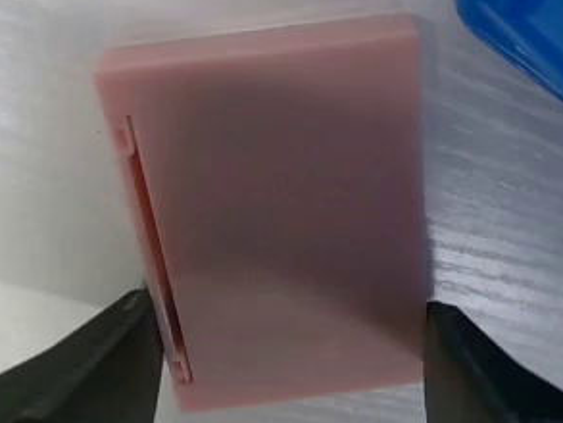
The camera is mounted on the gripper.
| the surface at (x=306, y=93) distance from lens | 124 millimeters. |
| lens-to-surface at (x=75, y=52) distance | 126 millimeters. |
| the surface at (x=314, y=298) vs the surface at (x=156, y=4) depth delta | 20 millimeters. |
| estimated depth of the surface at (x=95, y=139) | 133 millimeters. |
